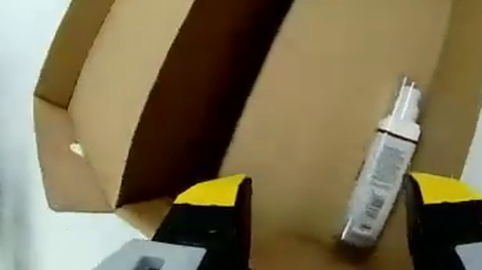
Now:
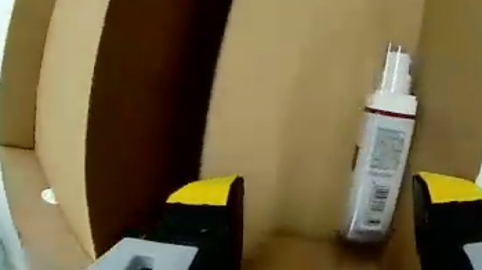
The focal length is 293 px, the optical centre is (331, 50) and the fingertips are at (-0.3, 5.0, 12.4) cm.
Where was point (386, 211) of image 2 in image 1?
[378, 219]
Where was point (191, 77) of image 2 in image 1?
[236, 78]
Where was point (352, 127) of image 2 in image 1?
[363, 143]
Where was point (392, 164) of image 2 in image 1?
[391, 178]
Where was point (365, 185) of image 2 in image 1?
[364, 193]
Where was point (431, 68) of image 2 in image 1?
[436, 104]
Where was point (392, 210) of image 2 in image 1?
[385, 219]
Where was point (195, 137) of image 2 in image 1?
[227, 129]
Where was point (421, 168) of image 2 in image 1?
[415, 172]
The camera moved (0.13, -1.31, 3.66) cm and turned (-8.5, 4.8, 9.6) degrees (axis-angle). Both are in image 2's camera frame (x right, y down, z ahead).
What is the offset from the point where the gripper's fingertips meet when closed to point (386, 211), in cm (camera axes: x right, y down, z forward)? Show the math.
Same point in image 1: (378, 219)
Lens distortion: large, but it mostly cancels out here
Without the rotation = (378, 219) rotated by (8.5, -4.8, -9.6) degrees = (373, 157)
Parallax in y = 157 - 211 = -54 px
Pixels from centre = 157 - 50 = 107 px
Depth = (focal length * move down - pixels from centre * move ahead) / parallax = (293 * (-1.31) - 107 * 3.66) / (-54) = (-383.83 - 391.62) / (-54) = -775.45 / (-54) = 14.4 cm
Right of the camera ≈ 3.1 cm
Down from the camera ≈ 9.1 cm
Offset = (right, down, depth) - fingertips = (3.1, 9.1, 14.4) - (-0.3, 5.0, 12.4) = (3.4, 4.1, 2.0) cm
Between the fingers? no
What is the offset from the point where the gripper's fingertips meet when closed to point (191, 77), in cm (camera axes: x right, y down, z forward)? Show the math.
Same point in image 1: (236, 78)
Lens distortion: large, but it mostly cancels out here
Without the rotation = (236, 78) rotated by (8.5, -4.8, -9.6) degrees = (211, 53)
Parallax in y = 53 - 77 = -24 px
Pixels from centre = 53 - 50 = 3 px
Depth = (focal length * move down - pixels from centre * move ahead) / parallax = (293 * (-1.31) - 3 * 3.66) / (-24) = (-383.83 - 10.98) / (-24) = -394.81 / (-24) = 16.5 cm
Right of the camera ≈ -8.6 cm
Down from the camera ≈ 1.7 cm
Offset = (right, down, depth) - fingertips = (-8.6, 1.7, 16.5) - (-0.3, 5.0, 12.4) = (-8.3, -3.3, 4.1) cm
Between the fingers? no
